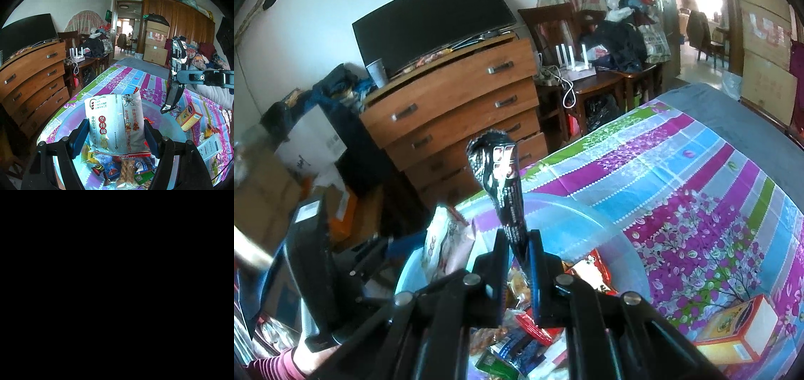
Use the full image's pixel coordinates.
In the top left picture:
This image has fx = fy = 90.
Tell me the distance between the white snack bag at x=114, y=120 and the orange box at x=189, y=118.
15.7 in
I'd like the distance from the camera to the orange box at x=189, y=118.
Somewhere near 11.9 in.
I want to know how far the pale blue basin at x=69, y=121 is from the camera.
Estimated at 8.1 in.
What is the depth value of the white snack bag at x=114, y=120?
About 4.1 in from the camera.
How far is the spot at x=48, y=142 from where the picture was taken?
Estimated at 9.5 in.
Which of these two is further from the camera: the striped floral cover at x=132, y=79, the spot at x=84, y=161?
That's the striped floral cover at x=132, y=79.
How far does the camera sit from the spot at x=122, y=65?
About 36.0 in from the camera.
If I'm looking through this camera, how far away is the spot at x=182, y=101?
22.1 in, roughly.
